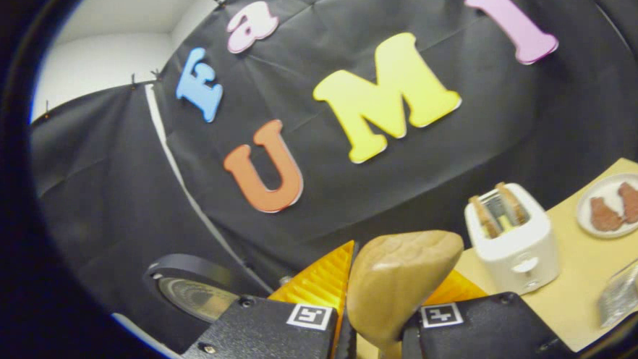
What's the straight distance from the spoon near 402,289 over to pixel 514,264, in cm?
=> 32.8 cm
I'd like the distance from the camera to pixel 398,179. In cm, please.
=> 64.3 cm
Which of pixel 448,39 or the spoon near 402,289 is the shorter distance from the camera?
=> the spoon near 402,289
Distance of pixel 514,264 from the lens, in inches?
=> 9.2 in
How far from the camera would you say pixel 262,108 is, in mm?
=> 795 mm
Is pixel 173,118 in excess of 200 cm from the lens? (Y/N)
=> N
